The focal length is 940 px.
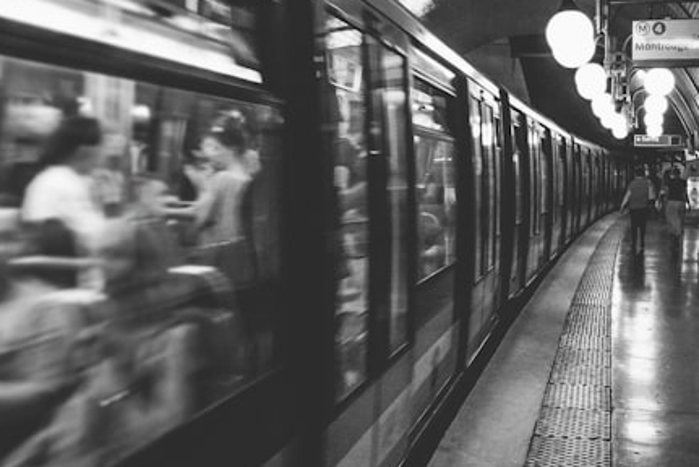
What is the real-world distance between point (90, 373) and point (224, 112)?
33.0 inches

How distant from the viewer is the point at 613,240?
23712 millimetres

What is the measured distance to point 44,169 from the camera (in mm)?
1790

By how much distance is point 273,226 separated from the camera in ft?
9.23

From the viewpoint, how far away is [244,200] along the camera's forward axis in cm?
262

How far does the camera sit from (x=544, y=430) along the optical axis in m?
5.74

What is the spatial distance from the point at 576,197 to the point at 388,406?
683 inches

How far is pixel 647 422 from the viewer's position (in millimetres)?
6024

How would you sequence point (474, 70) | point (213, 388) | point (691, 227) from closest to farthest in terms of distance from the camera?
1. point (213, 388)
2. point (474, 70)
3. point (691, 227)

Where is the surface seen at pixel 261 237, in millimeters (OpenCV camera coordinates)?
(-257, 13, 2750)

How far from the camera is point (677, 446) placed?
18.0 feet

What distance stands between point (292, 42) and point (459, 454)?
296cm

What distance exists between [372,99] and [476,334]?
4.16 m

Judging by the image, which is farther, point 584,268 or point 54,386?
point 584,268

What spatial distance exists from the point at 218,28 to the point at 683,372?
246 inches

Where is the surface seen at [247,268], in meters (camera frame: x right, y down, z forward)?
(-0.29, 0.10, 2.68)

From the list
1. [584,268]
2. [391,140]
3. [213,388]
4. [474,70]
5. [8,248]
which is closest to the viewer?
[8,248]

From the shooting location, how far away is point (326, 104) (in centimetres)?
314

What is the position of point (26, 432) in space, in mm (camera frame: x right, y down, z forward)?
(-598, 368, 1728)

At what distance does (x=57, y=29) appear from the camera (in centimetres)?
173

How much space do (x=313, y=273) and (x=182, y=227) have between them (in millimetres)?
783

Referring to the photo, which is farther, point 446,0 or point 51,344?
point 446,0

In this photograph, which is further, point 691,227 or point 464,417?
point 691,227
